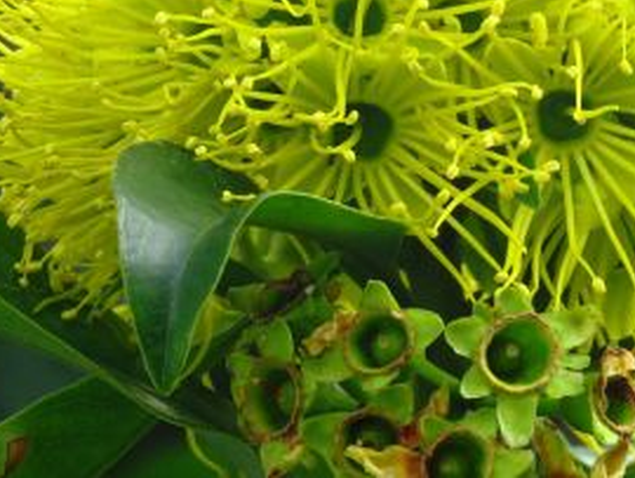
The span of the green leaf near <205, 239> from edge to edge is 0.023 m.
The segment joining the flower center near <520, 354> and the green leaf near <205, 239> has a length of 0.036 m.
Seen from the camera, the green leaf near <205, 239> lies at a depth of 0.356 m.
